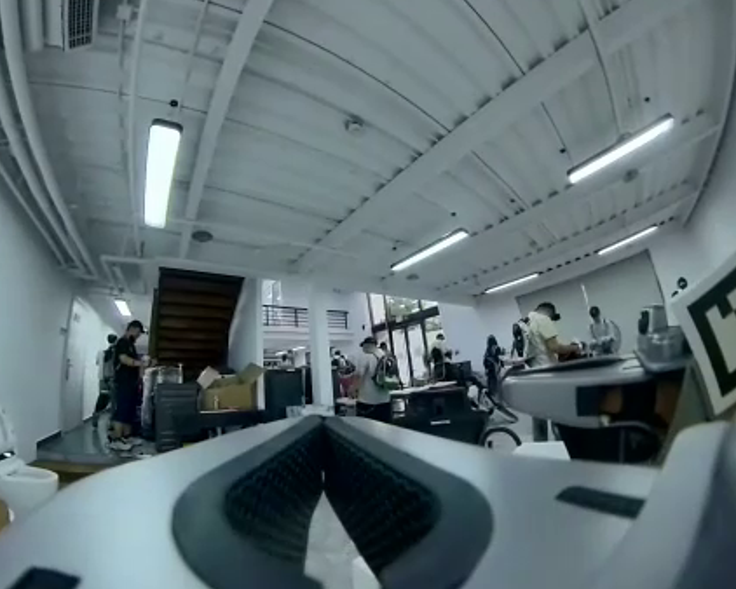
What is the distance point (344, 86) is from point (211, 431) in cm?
352.9

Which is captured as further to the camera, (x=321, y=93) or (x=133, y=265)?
(x=133, y=265)

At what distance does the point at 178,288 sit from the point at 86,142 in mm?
2496

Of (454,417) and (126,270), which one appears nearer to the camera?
(454,417)

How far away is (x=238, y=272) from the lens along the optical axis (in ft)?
10.725

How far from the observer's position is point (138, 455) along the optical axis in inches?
73.38

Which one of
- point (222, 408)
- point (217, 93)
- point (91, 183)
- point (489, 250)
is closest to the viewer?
point (217, 93)

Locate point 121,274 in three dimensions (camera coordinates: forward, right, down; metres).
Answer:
(2.545, -3.223, -0.260)

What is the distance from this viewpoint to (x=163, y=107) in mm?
1157

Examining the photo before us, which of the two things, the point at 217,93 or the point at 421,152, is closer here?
the point at 217,93

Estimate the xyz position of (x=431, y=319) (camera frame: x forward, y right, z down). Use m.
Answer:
(4.915, 1.177, 0.464)

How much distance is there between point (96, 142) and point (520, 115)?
123.13 inches

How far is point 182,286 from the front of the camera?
10.527 ft

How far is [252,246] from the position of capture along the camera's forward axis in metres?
3.159

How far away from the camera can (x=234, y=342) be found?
3.947 meters

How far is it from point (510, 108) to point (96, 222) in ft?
13.114

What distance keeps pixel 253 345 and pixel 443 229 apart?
305.1 centimetres

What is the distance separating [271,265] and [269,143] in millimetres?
2124

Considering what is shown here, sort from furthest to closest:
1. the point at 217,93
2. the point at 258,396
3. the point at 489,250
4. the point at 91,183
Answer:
the point at 489,250 > the point at 258,396 > the point at 91,183 > the point at 217,93

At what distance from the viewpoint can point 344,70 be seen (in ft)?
4.334

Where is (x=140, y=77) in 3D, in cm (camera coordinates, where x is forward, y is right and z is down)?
(91.1, -127.1, -131.8)

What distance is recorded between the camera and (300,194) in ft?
7.845

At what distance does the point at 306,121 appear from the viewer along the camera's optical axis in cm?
162.4
